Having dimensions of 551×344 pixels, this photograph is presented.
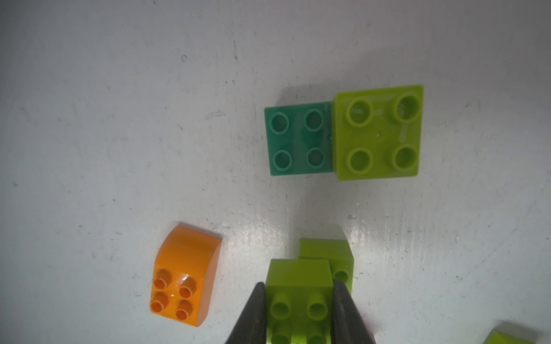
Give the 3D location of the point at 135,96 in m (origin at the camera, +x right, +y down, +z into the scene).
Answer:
(-0.085, -0.043, 0.111)

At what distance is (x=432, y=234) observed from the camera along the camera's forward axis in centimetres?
11.6

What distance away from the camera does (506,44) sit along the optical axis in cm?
9.2

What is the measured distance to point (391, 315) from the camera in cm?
13.1

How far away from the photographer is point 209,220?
0.411 ft

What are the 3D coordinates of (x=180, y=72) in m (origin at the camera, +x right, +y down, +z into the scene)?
(-0.057, -0.054, 0.106)

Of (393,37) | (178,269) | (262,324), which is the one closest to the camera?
(262,324)

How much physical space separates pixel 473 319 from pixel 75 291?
28.5cm

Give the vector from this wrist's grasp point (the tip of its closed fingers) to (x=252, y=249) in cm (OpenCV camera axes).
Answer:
(-2.6, -0.6, 3.4)

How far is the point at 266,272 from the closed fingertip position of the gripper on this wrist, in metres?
0.041

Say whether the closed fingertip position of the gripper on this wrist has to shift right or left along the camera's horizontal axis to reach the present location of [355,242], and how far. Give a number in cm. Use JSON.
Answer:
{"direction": "right", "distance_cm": 4.0}

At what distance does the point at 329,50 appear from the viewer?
0.099 meters

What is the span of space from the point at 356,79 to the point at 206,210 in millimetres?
113

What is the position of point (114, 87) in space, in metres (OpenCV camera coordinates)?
(-0.097, -0.048, 0.111)

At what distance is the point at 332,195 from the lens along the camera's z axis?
116mm

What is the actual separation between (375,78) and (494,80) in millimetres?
57

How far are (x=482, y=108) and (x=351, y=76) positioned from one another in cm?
6.9

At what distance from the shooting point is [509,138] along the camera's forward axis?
3.97 inches

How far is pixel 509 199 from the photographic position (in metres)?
0.108

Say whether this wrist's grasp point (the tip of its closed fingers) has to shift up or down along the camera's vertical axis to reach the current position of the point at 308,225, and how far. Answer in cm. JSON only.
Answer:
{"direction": "up", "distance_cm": 2.3}

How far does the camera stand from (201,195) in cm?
12.2

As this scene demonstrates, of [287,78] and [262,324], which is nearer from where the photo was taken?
[262,324]

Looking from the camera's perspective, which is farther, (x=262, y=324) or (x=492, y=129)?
(x=492, y=129)

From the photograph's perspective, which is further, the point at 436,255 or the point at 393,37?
the point at 436,255

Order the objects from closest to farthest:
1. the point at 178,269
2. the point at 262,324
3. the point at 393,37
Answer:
the point at 262,324, the point at 393,37, the point at 178,269

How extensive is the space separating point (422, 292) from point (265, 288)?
108mm

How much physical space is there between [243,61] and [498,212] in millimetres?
163
